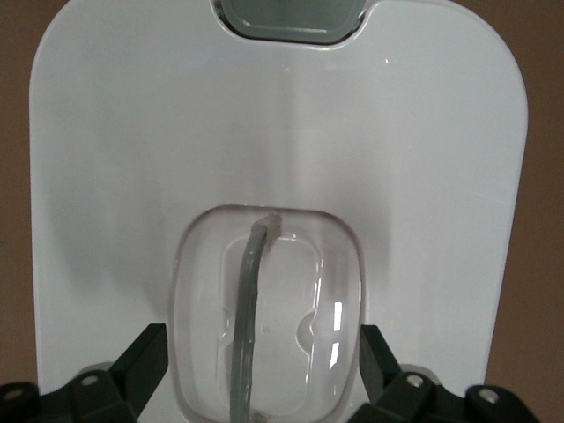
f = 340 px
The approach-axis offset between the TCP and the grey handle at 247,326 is 0.005 meters.
